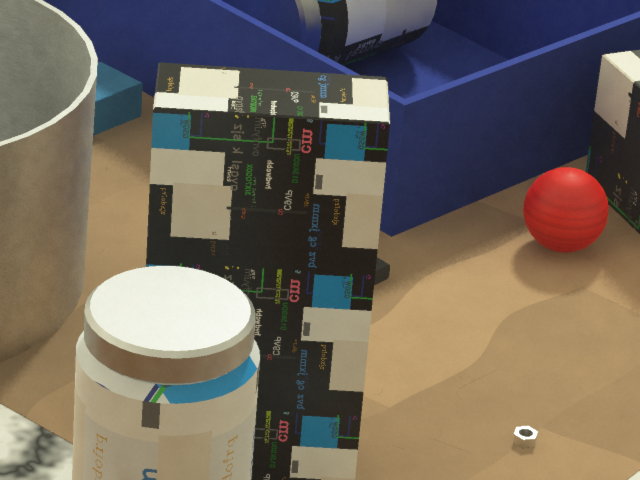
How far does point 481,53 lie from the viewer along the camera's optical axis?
1.486 meters

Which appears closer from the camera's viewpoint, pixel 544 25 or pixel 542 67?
pixel 542 67

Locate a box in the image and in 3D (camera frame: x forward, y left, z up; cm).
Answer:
[281, 236], at (104.2, 1.6, 0.1)

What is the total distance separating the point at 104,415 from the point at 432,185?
390mm

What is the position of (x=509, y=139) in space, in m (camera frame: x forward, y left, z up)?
(1.337, -0.099, 0.052)

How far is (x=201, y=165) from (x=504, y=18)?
1.587ft

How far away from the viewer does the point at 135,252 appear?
1.269 m

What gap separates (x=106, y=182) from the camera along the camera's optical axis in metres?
1.328

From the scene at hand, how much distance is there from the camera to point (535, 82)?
1.332 m

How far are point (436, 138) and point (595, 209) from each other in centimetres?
8.8

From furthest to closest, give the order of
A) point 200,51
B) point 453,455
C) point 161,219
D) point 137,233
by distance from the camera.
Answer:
1. point 200,51
2. point 137,233
3. point 453,455
4. point 161,219

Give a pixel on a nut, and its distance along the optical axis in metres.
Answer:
(525, 437), 1.145 metres

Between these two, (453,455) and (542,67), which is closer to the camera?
(453,455)

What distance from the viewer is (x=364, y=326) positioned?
1.064 m

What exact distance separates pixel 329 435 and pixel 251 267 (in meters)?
0.089

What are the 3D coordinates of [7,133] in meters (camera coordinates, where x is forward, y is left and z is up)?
(1.287, 0.157, 0.053)

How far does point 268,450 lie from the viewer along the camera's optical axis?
1095mm

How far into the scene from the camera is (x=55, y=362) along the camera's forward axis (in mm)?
1179

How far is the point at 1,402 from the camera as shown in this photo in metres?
1.148
